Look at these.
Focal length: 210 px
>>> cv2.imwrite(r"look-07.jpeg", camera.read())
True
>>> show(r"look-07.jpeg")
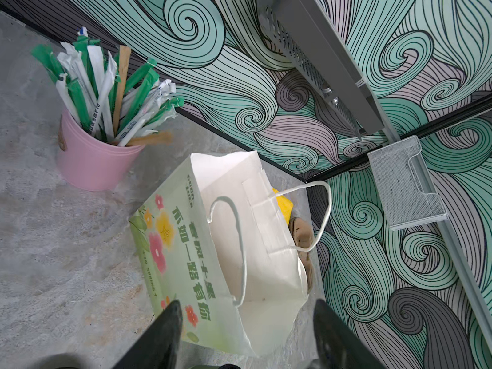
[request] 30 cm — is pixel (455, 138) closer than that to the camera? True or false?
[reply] false
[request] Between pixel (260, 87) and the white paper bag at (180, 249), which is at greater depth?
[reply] pixel (260, 87)
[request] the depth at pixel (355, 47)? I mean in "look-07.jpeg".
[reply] 49.8 cm
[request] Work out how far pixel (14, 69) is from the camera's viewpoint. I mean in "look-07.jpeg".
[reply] 36.5 cm
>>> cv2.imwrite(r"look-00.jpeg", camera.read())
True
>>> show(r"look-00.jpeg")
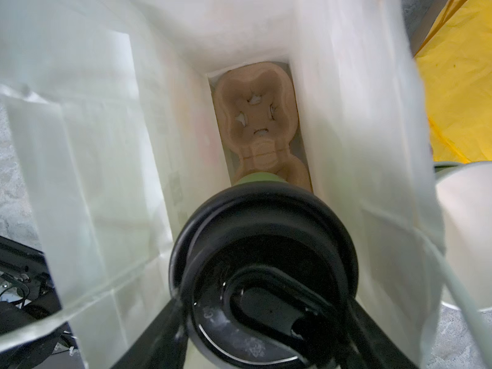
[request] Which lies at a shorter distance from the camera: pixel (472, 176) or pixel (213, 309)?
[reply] pixel (213, 309)
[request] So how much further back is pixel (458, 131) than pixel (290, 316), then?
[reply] 16.9 cm
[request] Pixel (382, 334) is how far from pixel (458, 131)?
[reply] 31.7 cm
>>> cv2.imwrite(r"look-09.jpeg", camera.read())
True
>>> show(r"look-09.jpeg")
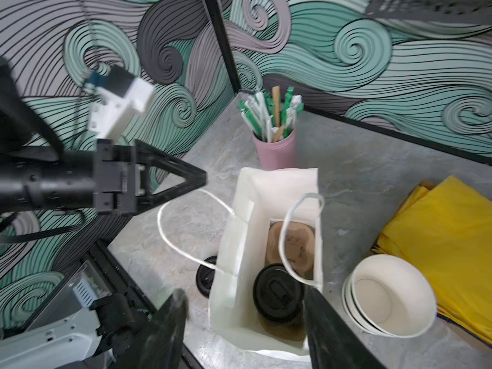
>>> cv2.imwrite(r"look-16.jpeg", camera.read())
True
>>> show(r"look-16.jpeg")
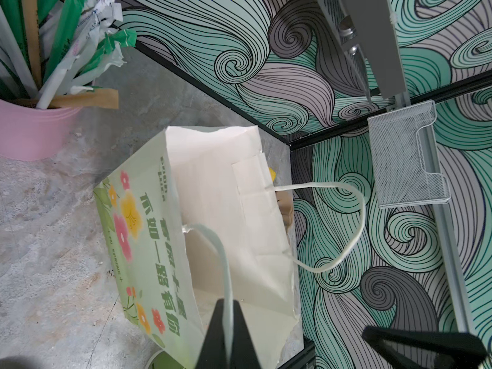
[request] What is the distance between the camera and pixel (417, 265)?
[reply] 65.7 cm
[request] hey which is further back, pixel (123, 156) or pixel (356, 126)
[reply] pixel (356, 126)
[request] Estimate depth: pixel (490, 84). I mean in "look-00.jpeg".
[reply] 23.7 cm
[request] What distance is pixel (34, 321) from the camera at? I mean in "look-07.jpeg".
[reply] 28.0 cm
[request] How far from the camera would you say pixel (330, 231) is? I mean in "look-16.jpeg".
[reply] 81.3 cm
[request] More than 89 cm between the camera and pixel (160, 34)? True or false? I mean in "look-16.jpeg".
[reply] false
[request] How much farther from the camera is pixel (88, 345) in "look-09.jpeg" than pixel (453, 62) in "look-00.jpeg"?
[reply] 10.6 cm
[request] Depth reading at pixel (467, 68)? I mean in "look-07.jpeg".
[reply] 55.2 cm
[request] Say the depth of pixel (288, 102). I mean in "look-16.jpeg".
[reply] 70.0 cm
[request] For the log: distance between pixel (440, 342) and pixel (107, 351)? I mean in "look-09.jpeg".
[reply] 60.9 cm
